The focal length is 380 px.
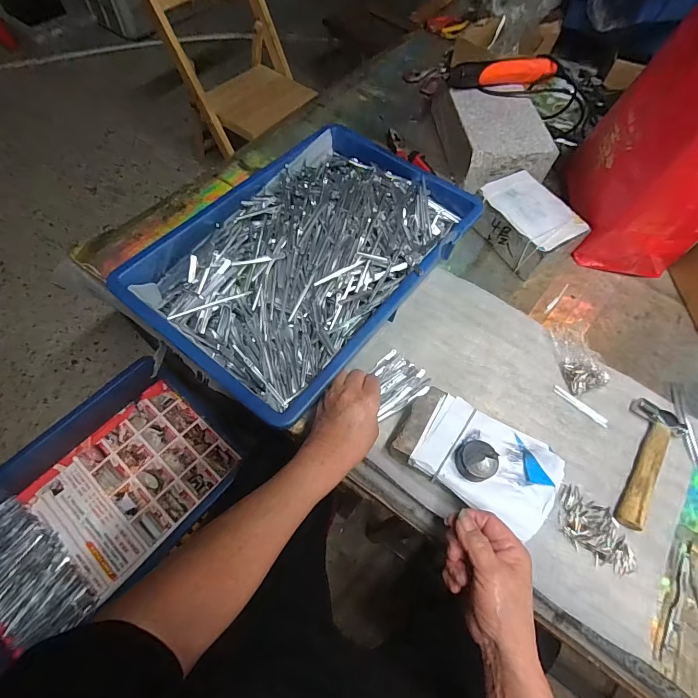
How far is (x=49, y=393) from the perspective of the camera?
959mm

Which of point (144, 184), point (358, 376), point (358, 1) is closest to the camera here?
point (358, 376)

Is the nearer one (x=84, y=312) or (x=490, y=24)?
(x=490, y=24)

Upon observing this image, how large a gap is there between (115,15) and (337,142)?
1493mm

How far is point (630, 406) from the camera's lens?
47.8 centimetres

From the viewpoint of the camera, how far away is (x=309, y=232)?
0.493 meters

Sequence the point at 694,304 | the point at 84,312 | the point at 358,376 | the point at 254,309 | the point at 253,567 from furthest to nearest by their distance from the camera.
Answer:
the point at 84,312
the point at 694,304
the point at 254,309
the point at 358,376
the point at 253,567

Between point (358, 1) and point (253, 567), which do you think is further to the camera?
point (358, 1)

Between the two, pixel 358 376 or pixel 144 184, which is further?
pixel 144 184

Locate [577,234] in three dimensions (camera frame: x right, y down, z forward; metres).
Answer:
(0.319, -0.161, 0.535)

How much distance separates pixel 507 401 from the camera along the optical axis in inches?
19.00

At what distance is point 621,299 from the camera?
56.1 centimetres

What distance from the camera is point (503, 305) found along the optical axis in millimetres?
538

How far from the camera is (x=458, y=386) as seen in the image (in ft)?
1.593

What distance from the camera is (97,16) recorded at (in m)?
1.451

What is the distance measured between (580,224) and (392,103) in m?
0.435

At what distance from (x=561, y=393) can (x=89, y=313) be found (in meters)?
1.155

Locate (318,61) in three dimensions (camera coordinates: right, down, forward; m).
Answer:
(-0.133, -1.267, 1.686)

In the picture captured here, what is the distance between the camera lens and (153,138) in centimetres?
133.5

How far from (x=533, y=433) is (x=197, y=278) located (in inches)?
17.65

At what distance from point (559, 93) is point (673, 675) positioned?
920 mm

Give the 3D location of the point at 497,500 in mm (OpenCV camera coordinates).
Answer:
(150, 153, 386)

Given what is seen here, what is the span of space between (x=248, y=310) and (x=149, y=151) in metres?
1.204
